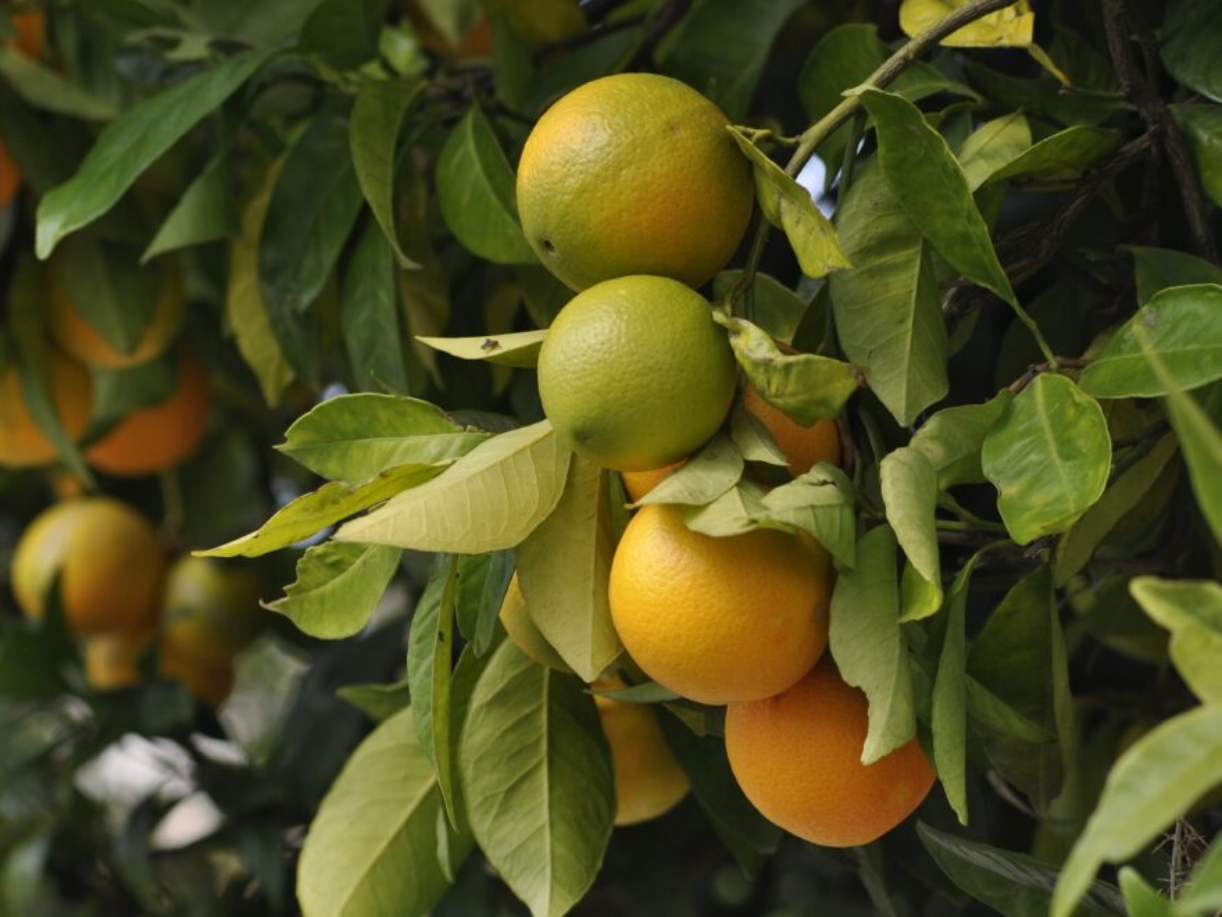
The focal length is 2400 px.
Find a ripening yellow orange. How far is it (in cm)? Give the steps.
Location: (822, 764)
Opposite edges: (728, 709), (908, 814)
Apparent size = sqrt((908 - 728)^2 + (814 - 709)^2) = 208 px
True size: about 6.8 cm
Distance = focal length * true size / apparent size = 2400 * 6.8 / 208 = 78.5 cm
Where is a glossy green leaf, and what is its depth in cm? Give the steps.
Location: (889, 300)
Opposite edges: (860, 170), (914, 417)
Apparent size = sqrt((914 - 860)^2 + (417 - 170)^2) = 253 px
True size: about 8.3 cm
Distance = focal length * true size / apparent size = 2400 * 8.3 / 253 = 78.7 cm
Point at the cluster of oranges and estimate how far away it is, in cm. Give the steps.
Location: (657, 410)
Opposite edges: (581, 88), (815, 841)
Apparent size = sqrt((815 - 581)^2 + (841 - 88)^2) = 789 px
True size: about 25.4 cm
Distance = focal length * true size / apparent size = 2400 * 25.4 / 789 = 77.3 cm
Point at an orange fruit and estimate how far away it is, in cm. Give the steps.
Location: (633, 182)
Opposite edges: (518, 179), (751, 188)
Apparent size = sqrt((751 - 518)^2 + (188 - 179)^2) = 233 px
True size: about 7.7 cm
Distance = focal length * true size / apparent size = 2400 * 7.7 / 233 = 79.3 cm
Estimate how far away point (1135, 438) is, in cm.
82.1
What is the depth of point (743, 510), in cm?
72.4
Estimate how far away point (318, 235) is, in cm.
97.8
